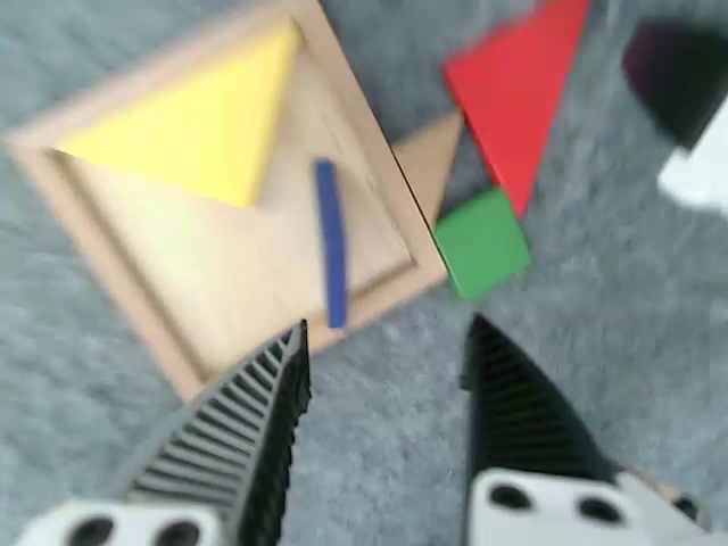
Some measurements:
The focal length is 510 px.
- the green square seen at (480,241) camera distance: 0.218 metres.
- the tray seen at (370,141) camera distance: 0.208 metres.
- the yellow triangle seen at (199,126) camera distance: 0.190 metres.
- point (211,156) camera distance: 0.192 metres.
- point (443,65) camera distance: 0.206 metres.
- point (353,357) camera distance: 0.222 metres.
